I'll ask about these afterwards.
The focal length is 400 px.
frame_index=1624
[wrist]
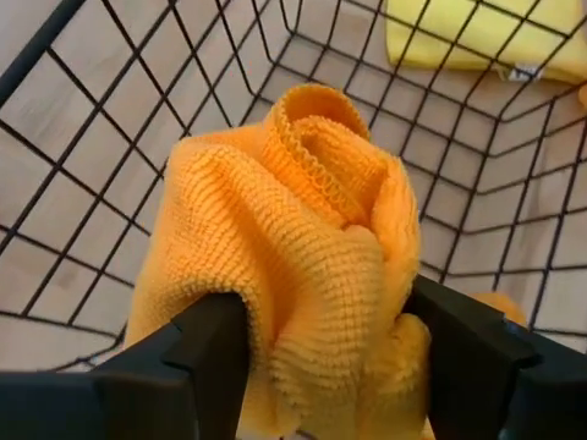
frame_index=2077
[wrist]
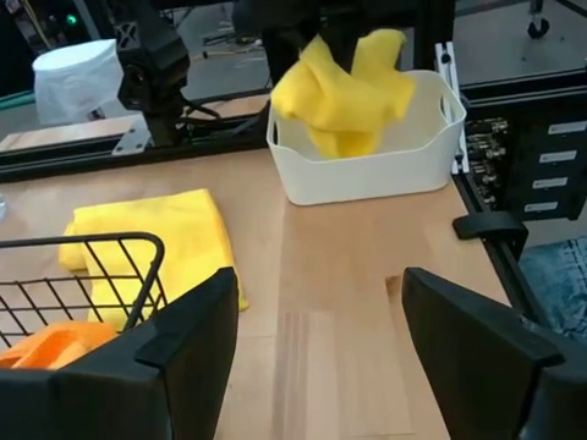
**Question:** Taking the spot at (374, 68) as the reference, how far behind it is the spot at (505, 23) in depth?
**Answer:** Roughly 272.5 cm.

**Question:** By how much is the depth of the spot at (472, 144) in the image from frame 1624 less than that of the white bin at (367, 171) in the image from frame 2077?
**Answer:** 13.7 cm.

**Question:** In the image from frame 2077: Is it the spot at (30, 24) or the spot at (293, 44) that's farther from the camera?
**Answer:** The spot at (30, 24).

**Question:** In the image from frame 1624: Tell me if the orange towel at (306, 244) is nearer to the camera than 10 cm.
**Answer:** Yes.

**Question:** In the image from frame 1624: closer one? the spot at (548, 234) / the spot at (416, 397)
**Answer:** The spot at (416, 397).

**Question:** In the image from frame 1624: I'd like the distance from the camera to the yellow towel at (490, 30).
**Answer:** Roughly 27.5 cm.

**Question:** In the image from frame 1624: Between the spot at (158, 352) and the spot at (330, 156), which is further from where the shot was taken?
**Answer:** The spot at (330, 156).

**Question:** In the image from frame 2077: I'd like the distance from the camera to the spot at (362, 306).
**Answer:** Roughly 33.8 cm.

